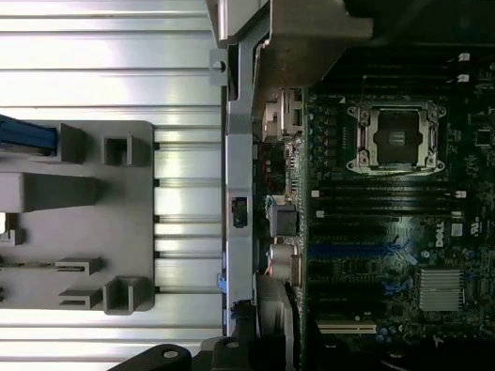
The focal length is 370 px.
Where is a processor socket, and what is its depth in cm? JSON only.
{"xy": [397, 132], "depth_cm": 37.9}
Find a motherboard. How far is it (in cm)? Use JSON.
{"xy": [408, 172], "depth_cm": 38.2}
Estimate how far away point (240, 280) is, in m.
0.240
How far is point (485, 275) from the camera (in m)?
0.392
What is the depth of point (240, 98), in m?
0.248
